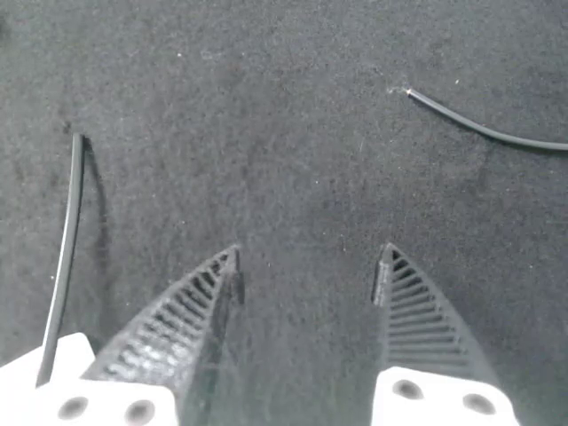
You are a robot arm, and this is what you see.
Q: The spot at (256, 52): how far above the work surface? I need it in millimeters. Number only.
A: 0
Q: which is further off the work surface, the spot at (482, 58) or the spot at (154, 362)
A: spot at (154, 362)
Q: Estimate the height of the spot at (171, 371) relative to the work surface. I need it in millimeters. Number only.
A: 83
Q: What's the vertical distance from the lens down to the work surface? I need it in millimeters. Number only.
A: 163
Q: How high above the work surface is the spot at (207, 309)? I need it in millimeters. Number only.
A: 67
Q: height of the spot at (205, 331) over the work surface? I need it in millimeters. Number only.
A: 73
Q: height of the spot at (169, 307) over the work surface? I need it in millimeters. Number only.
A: 70
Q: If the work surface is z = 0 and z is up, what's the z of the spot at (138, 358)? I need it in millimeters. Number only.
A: 83
